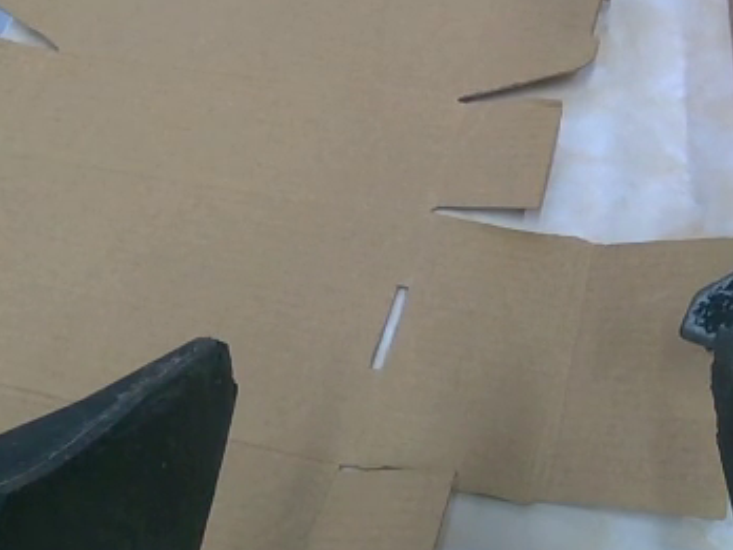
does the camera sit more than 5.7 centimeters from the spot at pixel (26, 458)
Yes.
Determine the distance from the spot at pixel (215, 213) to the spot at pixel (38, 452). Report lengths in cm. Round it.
~20 centimeters
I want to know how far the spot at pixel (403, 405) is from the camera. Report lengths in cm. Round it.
I'd estimate 24 centimeters.
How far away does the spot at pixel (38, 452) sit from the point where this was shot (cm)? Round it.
About 10 centimeters.
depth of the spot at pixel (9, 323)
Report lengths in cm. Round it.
It's roughly 29 centimeters from the lens.
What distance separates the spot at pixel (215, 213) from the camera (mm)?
Approximately 295 millimeters.
